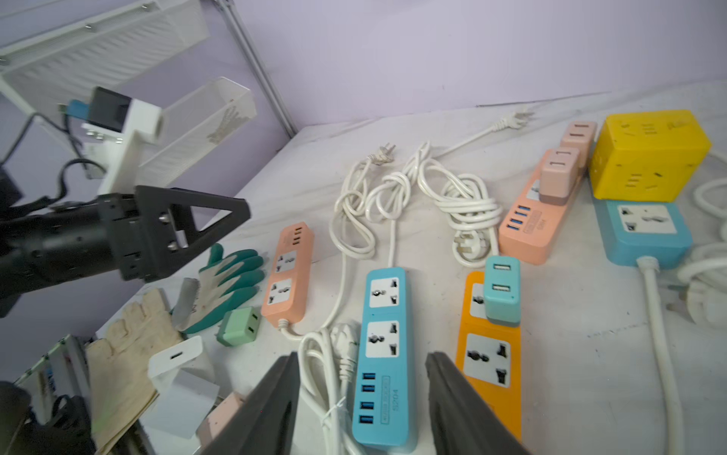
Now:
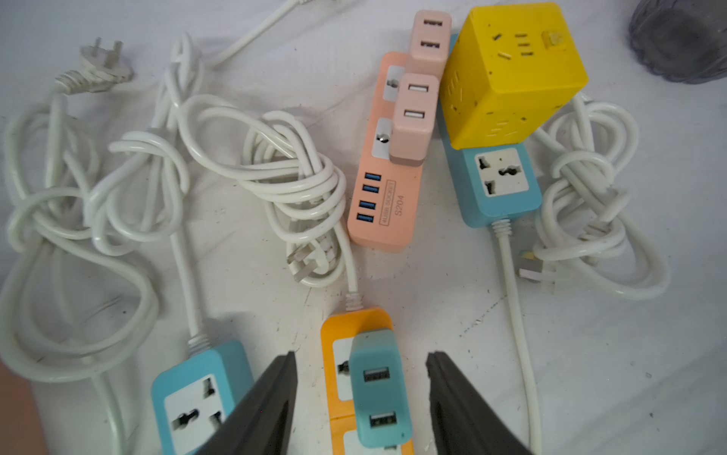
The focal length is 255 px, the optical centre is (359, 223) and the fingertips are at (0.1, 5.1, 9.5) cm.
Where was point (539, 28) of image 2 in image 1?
[664, 121]
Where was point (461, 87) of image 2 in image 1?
[600, 156]
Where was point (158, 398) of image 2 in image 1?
[369, 279]
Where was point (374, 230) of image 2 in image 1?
[519, 234]
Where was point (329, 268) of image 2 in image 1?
[479, 255]
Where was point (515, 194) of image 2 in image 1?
[659, 234]
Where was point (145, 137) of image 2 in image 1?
[399, 174]
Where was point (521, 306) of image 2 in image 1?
[667, 332]
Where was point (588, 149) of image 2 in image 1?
out of view
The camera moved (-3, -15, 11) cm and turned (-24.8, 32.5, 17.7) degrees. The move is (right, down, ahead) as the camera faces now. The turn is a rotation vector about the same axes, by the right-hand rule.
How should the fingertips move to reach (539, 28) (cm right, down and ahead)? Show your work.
Same point in image 1: (664, 121)
Lens distortion: small
Without the rotation = (664, 121) rotated by (24.8, -32.5, -17.7) degrees = (433, -37)
Parallax in x = 433 - 539 = -106 px
Pixels from centre = 433 - 359 = 74 px
Depth = (focal length * move right - pixels from centre * move ahead) / parallax = (255 * (-3) - 74 * 11) / (-106) = (-765 - 814) / (-106) = -1579 / (-106) = 14.9 cm
Right of the camera ≈ 10.6 cm
Down from the camera ≈ -10.6 cm
From the fingertips = (right, down, depth) - fingertips = (10.6, -10.6, 14.9) - (0.1, 5.1, 9.5) = (10.5, -15.7, 5.4) cm
Is that point where the fingertips would close? no
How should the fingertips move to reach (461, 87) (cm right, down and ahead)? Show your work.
Same point in image 1: (600, 156)
Lens distortion: small
Without the rotation = (600, 156) rotated by (24.8, -32.5, -17.7) degrees = (393, 4)
Parallax in y = 4 - 87 = -83 px
Pixels from centre = 4 - 223 = -219 px
Depth = (focal length * move down - pixels from centre * move ahead) / parallax = (255 * (-15) - (-219) * 11) / (-83) = (-3825 - (-2409)) / (-83) = -1416 / (-83) = 17.1 cm
Right of the camera ≈ 6.8 cm
Down from the camera ≈ -8.4 cm
From the fingertips = (right, down, depth) - fingertips = (6.8, -8.4, 17.1) - (0.1, 5.1, 9.5) = (6.7, -13.5, 7.6) cm
Is that point where the fingertips would close? no
